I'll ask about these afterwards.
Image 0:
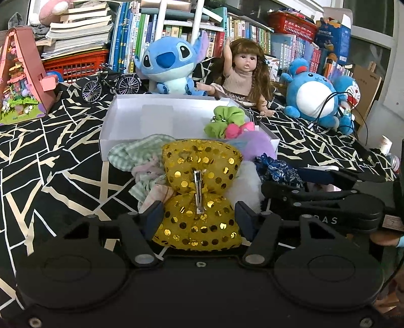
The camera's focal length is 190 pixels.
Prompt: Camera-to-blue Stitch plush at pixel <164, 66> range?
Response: 41.6 centimetres

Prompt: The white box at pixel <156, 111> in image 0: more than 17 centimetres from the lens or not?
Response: Yes

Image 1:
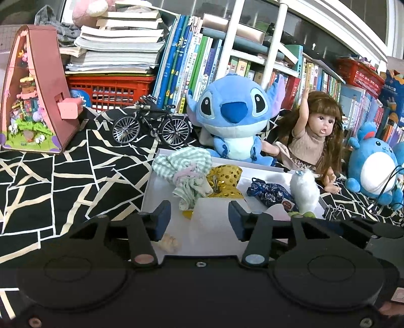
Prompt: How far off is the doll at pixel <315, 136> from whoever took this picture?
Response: 40.2 centimetres

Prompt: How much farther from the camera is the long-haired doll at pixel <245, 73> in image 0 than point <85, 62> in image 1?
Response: 20.2 centimetres

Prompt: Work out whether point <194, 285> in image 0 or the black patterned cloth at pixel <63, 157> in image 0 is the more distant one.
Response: The black patterned cloth at pixel <63, 157> in image 0

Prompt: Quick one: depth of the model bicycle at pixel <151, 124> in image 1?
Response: 40.4 centimetres

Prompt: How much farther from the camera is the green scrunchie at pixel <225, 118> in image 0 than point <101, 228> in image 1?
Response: 27.5 centimetres

